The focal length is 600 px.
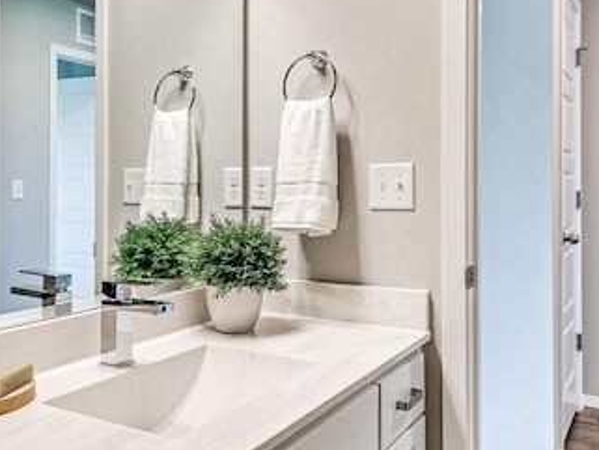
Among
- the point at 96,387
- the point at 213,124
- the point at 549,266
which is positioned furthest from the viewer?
the point at 549,266

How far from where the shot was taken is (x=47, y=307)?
1200 millimetres

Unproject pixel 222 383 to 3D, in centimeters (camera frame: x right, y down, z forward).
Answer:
(-17, 34, 131)

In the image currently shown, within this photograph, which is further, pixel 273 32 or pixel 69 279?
pixel 273 32

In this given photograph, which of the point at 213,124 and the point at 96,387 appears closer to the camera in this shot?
the point at 96,387

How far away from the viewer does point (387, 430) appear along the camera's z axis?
1.25 m

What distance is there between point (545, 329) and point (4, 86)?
2.12 metres

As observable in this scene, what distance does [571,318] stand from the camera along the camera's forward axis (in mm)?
2874

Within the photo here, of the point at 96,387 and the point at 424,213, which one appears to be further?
the point at 424,213

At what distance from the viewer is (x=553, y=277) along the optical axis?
2.39 meters

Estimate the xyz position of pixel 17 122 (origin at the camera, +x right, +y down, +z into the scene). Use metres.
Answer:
(-0.55, -0.20, 1.15)

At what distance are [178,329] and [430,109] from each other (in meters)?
0.82

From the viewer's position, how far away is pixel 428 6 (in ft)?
4.70

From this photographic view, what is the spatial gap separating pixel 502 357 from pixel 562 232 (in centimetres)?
58

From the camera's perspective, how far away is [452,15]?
4.59ft

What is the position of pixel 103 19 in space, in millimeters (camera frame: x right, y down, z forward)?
(-450, -473, 1338)

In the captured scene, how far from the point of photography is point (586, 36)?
3123mm

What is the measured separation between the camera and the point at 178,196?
1.58 m

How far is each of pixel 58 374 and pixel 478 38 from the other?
3.92ft

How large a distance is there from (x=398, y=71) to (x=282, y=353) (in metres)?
0.74

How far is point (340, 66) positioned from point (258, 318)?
2.25ft

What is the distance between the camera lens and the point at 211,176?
167cm

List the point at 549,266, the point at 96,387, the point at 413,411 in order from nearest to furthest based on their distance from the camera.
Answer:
the point at 96,387 < the point at 413,411 < the point at 549,266
